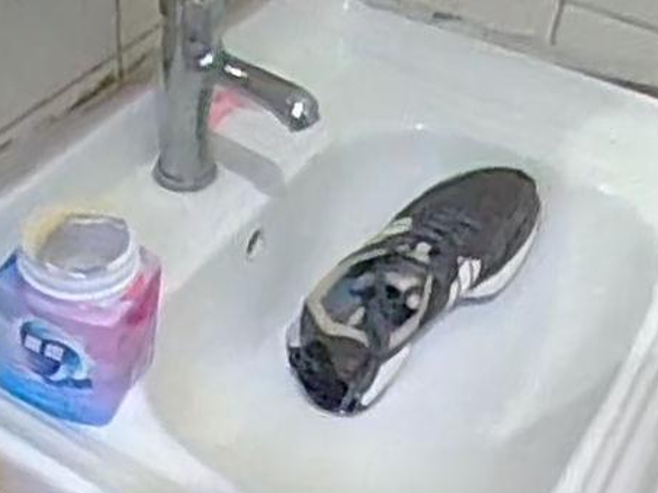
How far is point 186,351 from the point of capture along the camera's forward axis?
86.2 centimetres

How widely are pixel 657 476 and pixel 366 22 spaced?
1.751ft

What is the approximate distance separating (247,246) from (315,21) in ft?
0.837

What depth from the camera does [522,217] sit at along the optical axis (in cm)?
89.9

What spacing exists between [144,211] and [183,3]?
188mm

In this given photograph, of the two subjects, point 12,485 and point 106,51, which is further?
point 106,51

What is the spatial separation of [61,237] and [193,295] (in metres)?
0.232

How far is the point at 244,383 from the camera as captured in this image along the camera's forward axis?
0.875m

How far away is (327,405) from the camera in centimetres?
88.9

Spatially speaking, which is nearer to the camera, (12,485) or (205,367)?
(12,485)

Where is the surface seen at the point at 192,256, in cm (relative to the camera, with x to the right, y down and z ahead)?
(-11.5, 0.8, 88.0)

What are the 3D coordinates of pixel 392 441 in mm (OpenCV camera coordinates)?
(51, 158, 875)

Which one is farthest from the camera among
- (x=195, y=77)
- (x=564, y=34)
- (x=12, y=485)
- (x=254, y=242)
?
(x=564, y=34)

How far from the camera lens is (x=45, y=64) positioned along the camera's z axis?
34.67 inches

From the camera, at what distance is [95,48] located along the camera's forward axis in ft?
2.800

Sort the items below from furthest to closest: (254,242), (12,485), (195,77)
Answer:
(254,242) → (195,77) → (12,485)

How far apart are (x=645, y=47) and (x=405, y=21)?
0.222 metres

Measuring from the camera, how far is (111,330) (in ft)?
2.043

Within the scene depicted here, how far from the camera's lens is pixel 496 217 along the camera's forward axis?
90.6 centimetres

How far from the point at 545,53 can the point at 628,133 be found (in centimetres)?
10.6

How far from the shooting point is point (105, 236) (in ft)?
2.170

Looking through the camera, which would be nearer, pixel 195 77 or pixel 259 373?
pixel 195 77

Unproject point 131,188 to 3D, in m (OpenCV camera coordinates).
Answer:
(-0.162, -0.048, 0.858)
